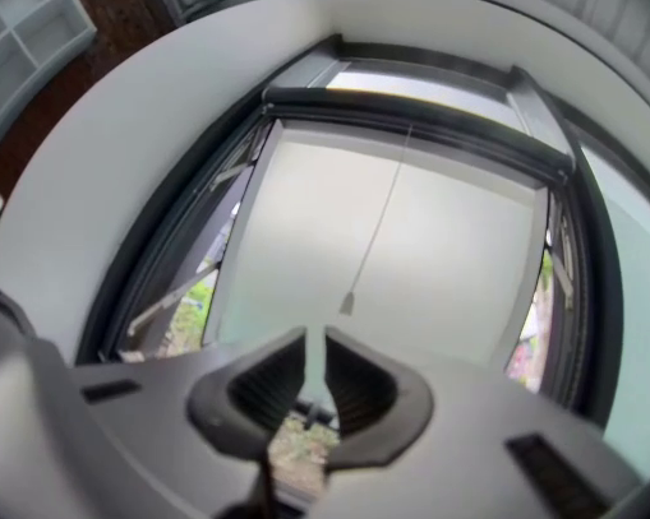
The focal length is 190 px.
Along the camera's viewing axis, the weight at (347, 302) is 18.8 inches out.
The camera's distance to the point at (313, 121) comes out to 17.5 inches.
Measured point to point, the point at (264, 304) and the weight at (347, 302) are 9.3 inches apart.
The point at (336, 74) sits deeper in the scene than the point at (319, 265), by 8.3 inches.
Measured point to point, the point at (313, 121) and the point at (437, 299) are 21.9 inches apart.
